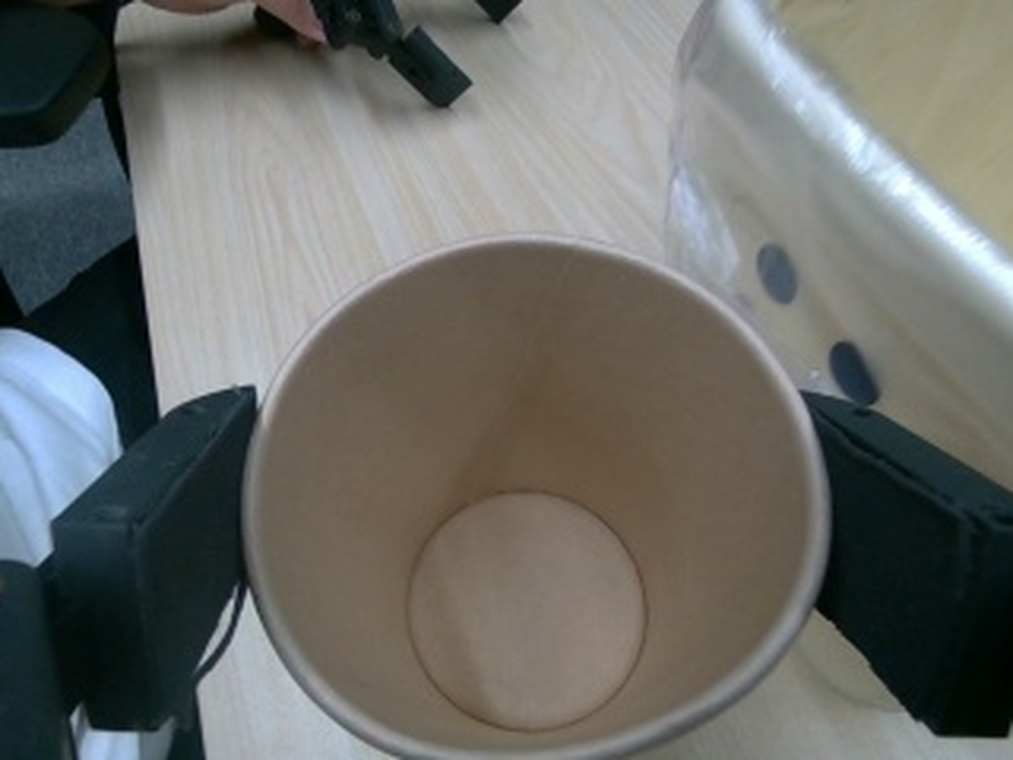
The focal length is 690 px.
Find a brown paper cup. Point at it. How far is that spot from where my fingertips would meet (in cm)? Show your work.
Where the fingertips would meet: at (505, 419), depth ≈ 11.2 cm
Brown paper cup: at (533, 517), depth ≈ 16.6 cm
Ahead = object depth - fingertip depth = 16.6 - 11.2 = 5.4 cm
Right of the fingertips ≈ 1.1 cm
Down from the fingertips ≈ 2.7 cm
Distance = sqrt(ahead^2 + right^2 + down^2) = sqrt(5.4^2 + 1.1^2 + 2.7^2) = 6.1 cm
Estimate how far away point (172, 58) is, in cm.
41.4
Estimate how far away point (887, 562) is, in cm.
7.4
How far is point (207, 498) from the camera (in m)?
0.078
